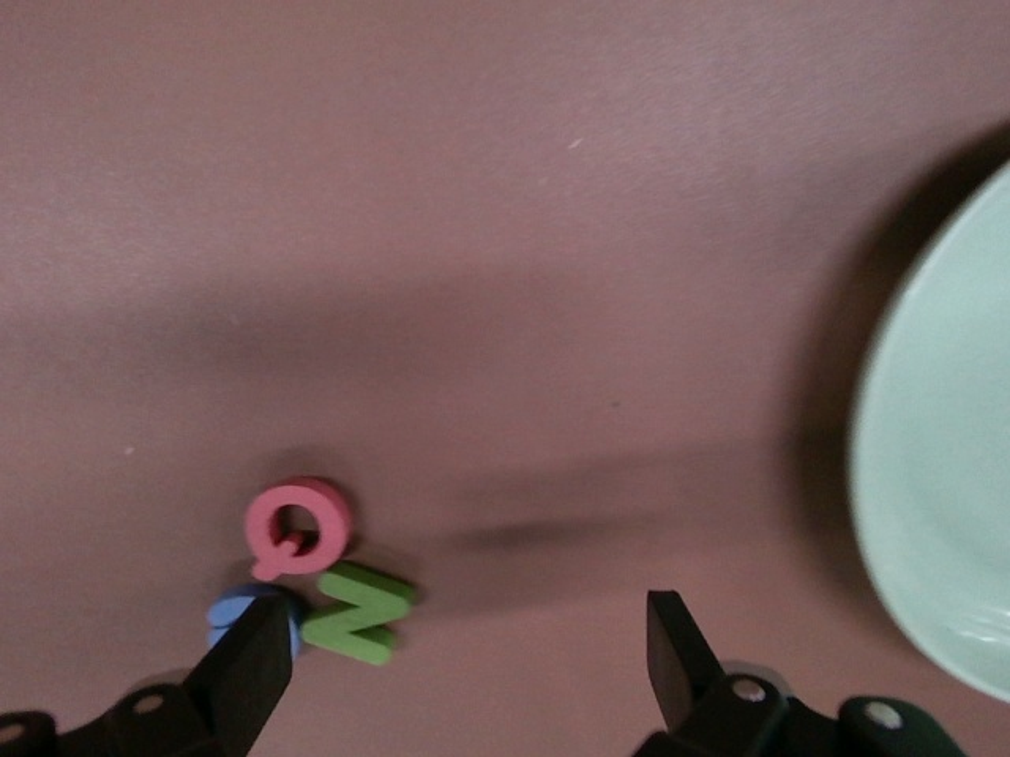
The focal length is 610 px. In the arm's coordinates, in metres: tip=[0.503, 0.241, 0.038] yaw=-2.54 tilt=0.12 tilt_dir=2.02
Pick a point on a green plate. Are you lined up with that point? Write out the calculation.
Green plate: at (949, 505)
Where the gripper would land: (477, 527)
Error right in the image ≈ 0.156 m
Error up in the image ≈ 0.008 m
Image right, in the arm's axes = (cos(yaw), sin(yaw)) = (cos(-2.54), sin(-2.54)) = (-0.824, -0.566)
Image up, in the arm's axes = (-sin(yaw), cos(yaw)) = (0.566, -0.824)
Move = error right · image right + error up · image up = 0.156 · (-0.824, -0.566) + 0.008 · (0.566, -0.824) = (-0.124, -0.095) m
Target = tip + move = (0.503, 0.241) + (-0.124, -0.095) = (0.379, 0.146) m
Length of the move = √((-0.124)² + (-0.095)²) = 0.156 m
Lined up (within 0.02 m)? 0.156 ≥ 0.02, so no
